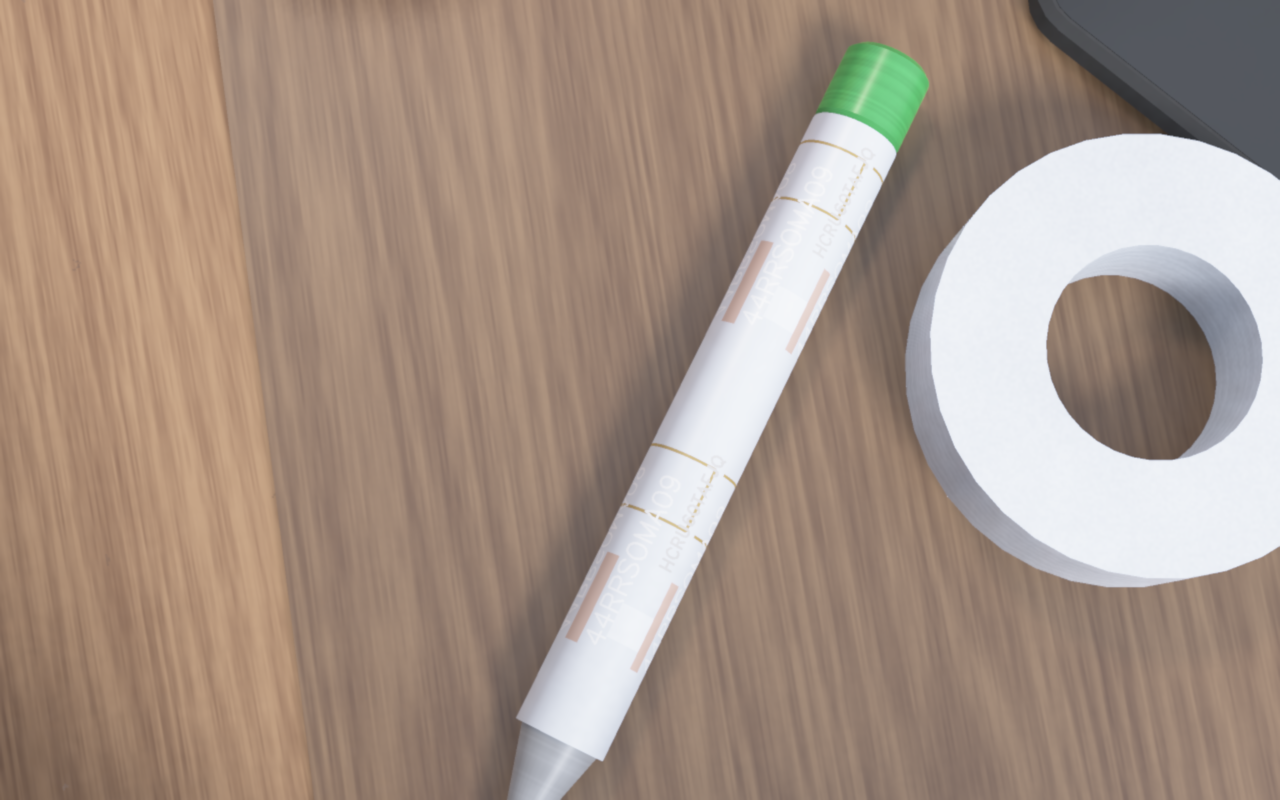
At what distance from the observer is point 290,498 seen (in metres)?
0.279

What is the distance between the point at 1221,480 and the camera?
0.268 m

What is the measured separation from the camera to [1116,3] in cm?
29.1

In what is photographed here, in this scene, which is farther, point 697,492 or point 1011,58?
point 1011,58

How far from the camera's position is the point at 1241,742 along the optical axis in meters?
0.281

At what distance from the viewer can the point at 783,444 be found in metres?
0.285

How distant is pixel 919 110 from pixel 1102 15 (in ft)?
0.103

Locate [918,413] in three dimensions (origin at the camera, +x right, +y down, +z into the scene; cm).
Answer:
(4.2, 0.2, 28.1)

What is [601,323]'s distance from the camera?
0.286m

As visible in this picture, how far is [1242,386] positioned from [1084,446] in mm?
29

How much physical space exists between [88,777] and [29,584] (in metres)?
0.030

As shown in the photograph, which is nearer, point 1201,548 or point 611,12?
point 1201,548

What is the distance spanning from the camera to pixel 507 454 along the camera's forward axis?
0.926 feet

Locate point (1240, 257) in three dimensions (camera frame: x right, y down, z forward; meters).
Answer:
(0.088, -0.021, 0.274)

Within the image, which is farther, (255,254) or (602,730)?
(255,254)

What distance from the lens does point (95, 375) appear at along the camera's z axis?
28.2 cm

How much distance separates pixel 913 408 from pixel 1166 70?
0.066 m
